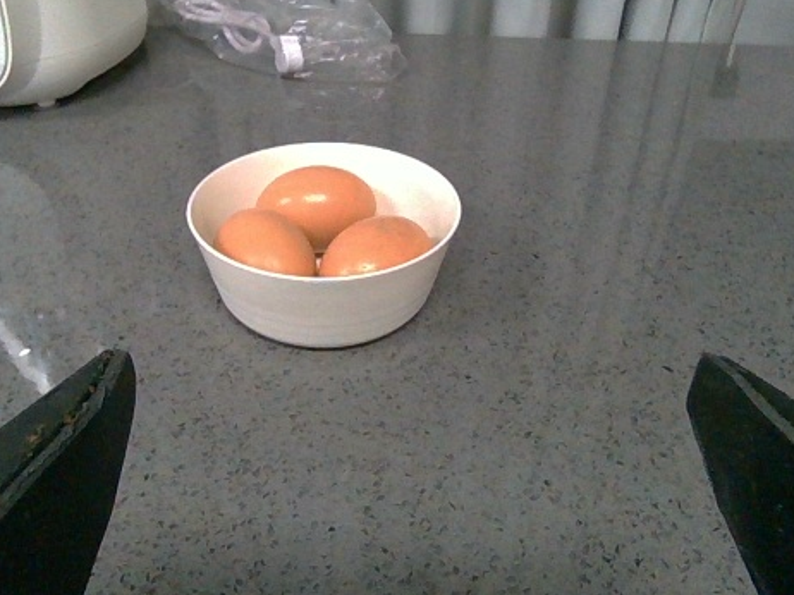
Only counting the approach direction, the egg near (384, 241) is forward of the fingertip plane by 16.2 cm.
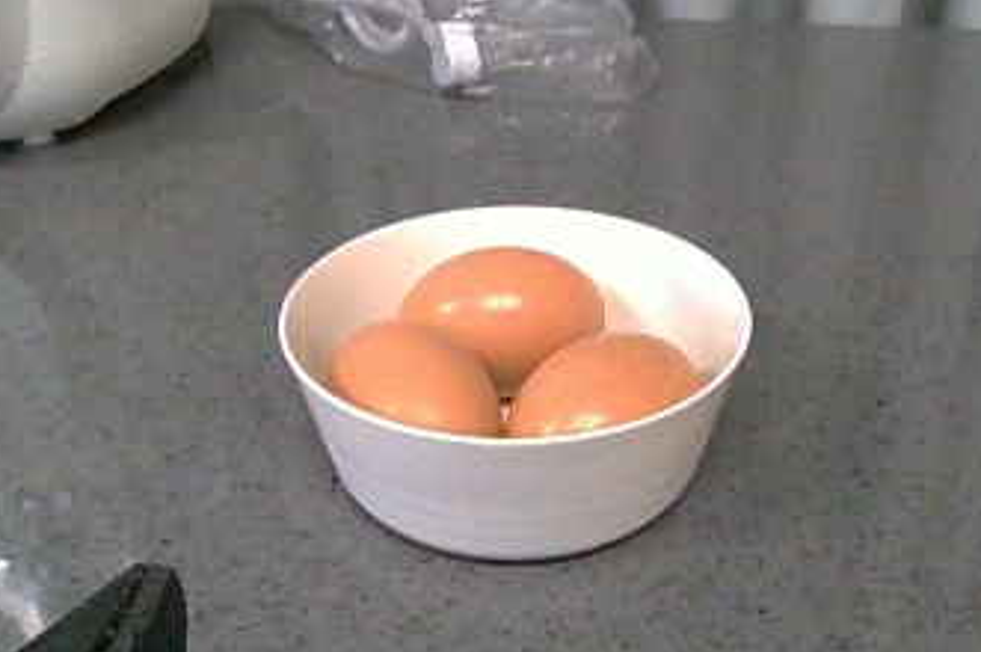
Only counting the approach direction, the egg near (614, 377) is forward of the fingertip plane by 16.2 cm.
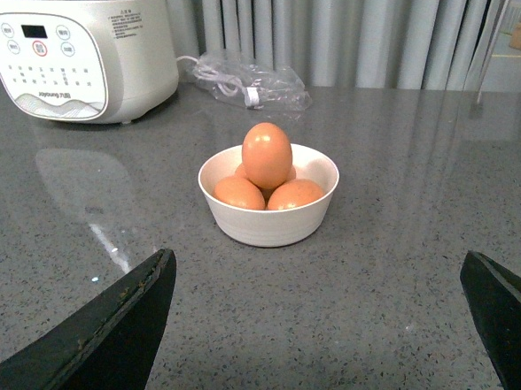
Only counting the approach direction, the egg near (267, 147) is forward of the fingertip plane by 18.2 cm.
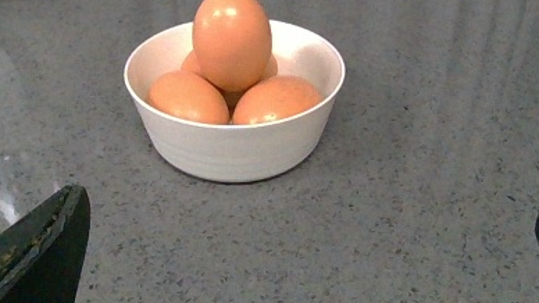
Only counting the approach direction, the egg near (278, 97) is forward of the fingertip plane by 16.3 cm.
